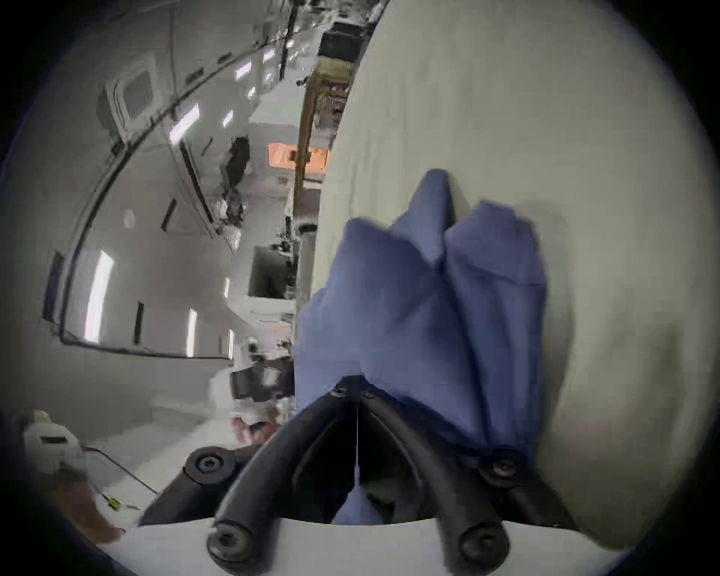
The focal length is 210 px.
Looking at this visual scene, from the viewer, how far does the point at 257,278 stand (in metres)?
7.239

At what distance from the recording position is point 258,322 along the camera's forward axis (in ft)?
21.138

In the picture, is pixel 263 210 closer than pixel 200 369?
No

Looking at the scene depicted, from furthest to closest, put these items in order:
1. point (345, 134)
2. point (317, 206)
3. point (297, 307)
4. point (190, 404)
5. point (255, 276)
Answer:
point (255, 276)
point (190, 404)
point (317, 206)
point (297, 307)
point (345, 134)

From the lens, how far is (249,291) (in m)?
6.536

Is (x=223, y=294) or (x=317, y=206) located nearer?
(x=317, y=206)

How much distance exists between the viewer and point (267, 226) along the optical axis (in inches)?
280.23

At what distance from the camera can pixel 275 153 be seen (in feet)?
20.082

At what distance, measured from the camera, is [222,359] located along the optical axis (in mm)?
5594

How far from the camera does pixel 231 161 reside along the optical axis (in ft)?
16.308

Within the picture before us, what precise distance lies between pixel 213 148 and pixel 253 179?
209.1 cm

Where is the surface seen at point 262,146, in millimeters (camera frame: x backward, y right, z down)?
(-5696, -3314, -4825)

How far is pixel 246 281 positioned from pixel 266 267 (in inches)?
49.87

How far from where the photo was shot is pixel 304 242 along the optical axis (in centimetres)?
213.9

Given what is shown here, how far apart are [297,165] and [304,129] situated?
16.83 inches

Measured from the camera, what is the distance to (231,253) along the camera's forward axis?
672.9 cm

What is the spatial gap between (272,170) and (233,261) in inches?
145.60

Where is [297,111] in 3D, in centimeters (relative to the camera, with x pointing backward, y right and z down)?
(-523.1, -205.1, -581.2)

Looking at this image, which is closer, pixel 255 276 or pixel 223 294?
pixel 223 294

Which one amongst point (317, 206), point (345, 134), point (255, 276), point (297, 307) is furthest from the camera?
point (255, 276)

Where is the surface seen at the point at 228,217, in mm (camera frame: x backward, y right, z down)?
(-6337, -4671, -2503)

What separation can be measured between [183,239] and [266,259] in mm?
3139

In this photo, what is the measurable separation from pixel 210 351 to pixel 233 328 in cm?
109.9
